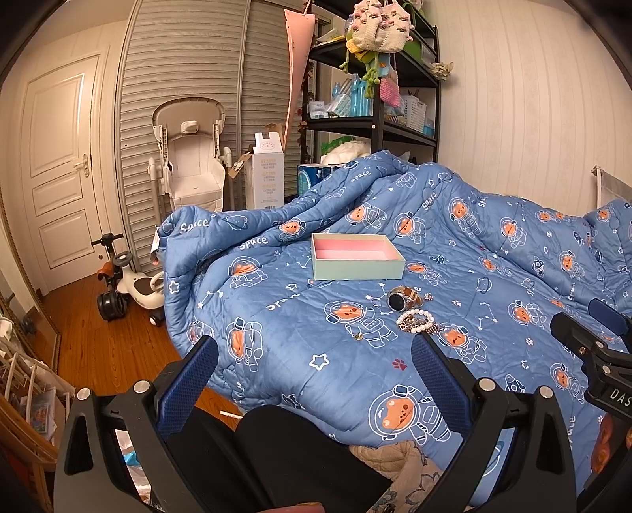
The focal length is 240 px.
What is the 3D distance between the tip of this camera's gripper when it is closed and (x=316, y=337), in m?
0.230

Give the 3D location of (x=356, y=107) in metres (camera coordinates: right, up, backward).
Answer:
(0.189, 0.742, -0.949)

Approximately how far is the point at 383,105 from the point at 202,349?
1082mm

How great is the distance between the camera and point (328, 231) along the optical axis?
68.6 centimetres

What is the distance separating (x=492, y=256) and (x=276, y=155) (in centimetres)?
81.1

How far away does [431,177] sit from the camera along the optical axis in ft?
2.172

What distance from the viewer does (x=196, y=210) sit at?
0.516 metres

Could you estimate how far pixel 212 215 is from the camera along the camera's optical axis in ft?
1.743

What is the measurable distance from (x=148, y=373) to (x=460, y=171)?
2120 mm

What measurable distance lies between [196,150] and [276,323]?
1435 mm

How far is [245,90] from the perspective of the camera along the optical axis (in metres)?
1.394

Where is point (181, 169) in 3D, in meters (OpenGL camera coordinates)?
(-0.848, 0.610, -1.277)

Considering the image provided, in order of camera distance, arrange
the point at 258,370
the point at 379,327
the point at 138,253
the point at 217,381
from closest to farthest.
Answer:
the point at 258,370 → the point at 379,327 → the point at 217,381 → the point at 138,253

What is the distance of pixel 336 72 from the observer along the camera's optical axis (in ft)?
5.634

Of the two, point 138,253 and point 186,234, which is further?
point 138,253

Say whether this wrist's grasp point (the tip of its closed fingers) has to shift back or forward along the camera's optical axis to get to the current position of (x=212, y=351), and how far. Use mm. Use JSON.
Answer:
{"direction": "back", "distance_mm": 27}

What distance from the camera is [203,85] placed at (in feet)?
3.812

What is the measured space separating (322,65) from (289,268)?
2.259 metres

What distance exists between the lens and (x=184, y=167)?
1.287 metres

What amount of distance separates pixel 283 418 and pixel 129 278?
1.451m

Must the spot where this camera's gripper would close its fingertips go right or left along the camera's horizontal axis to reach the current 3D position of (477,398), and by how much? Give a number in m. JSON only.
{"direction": "right", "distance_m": 0.055}

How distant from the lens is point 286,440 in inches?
9.93

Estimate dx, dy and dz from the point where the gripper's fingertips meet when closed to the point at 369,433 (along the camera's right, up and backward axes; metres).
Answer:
(0.061, -0.157, -0.094)

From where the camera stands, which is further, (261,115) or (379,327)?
(261,115)

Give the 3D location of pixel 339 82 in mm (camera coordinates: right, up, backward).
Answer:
(134, 1009, -1051)

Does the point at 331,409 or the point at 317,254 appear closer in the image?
the point at 331,409

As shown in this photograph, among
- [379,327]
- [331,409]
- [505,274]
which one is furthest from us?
[505,274]
